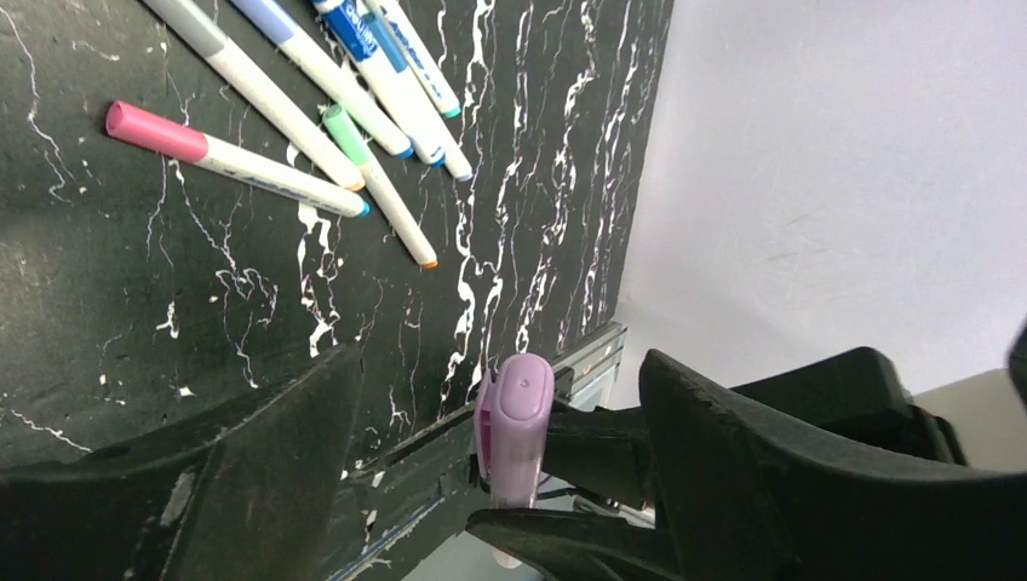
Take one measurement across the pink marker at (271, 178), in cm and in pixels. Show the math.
Actual size ~ 11.6 cm
Edge pixels: (107, 115), (363, 214)
Size in pixels = sqrt((363 - 107)**2 + (214 - 115)**2) = 274 px
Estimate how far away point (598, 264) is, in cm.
64.3
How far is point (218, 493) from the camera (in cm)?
7.8
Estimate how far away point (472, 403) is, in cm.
46.1
